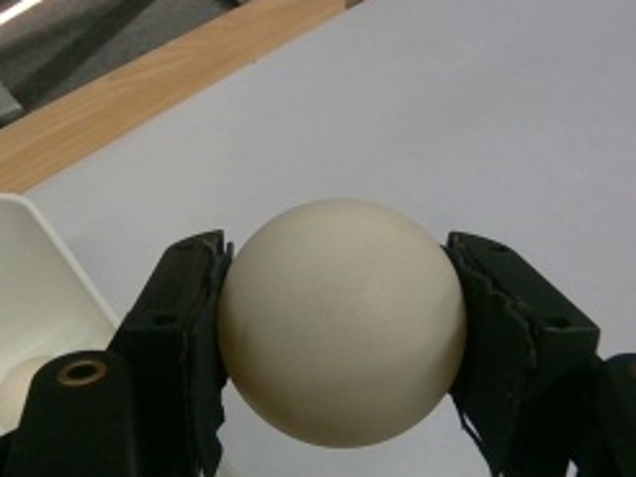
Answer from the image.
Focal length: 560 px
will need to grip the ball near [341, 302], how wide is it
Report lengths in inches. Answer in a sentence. The physical width of the ball near [341, 302] comes out to 1.5 in.
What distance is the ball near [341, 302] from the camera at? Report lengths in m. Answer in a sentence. The depth of the ball near [341, 302] is 0.082 m.
